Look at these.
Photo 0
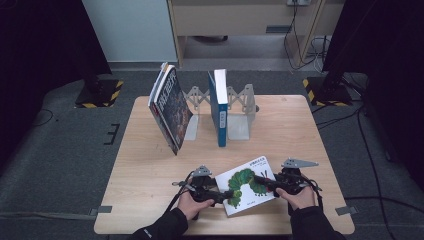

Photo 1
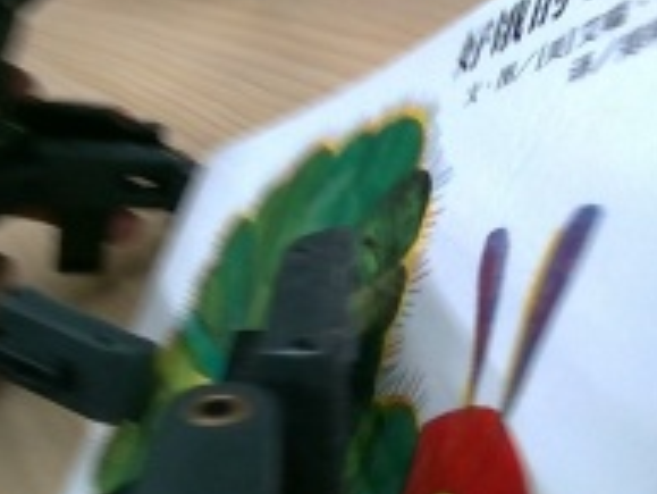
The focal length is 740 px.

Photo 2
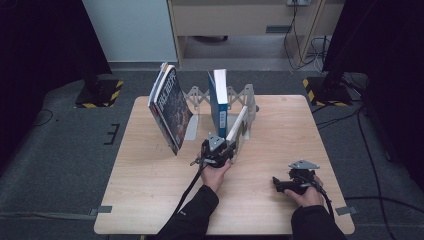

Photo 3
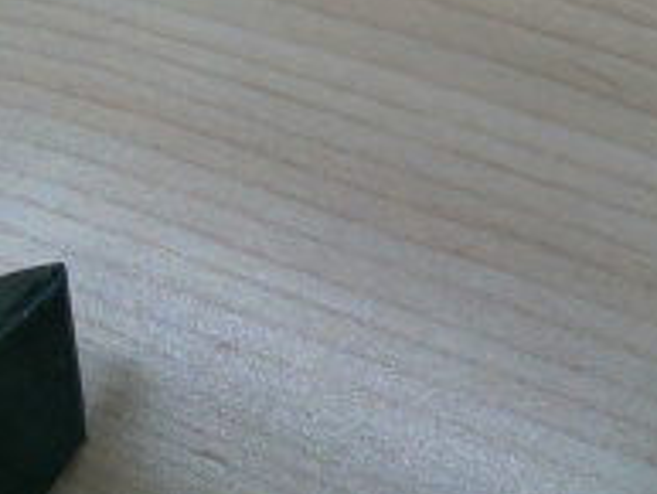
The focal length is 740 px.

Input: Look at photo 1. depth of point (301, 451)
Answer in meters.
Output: 0.078 m.
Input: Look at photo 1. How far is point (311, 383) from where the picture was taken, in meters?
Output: 0.076 m.
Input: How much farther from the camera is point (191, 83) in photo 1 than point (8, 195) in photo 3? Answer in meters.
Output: 0.239 m.
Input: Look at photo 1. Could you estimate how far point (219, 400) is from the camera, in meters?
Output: 0.073 m.
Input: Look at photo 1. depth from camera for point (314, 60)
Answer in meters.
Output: 0.316 m.
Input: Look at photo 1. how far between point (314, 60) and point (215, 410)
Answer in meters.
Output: 0.262 m.
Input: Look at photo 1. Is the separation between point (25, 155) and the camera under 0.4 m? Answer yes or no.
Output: Yes.
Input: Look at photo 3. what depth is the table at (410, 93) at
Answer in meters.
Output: 0.120 m.
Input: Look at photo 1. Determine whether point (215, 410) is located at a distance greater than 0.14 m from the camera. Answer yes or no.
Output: No.
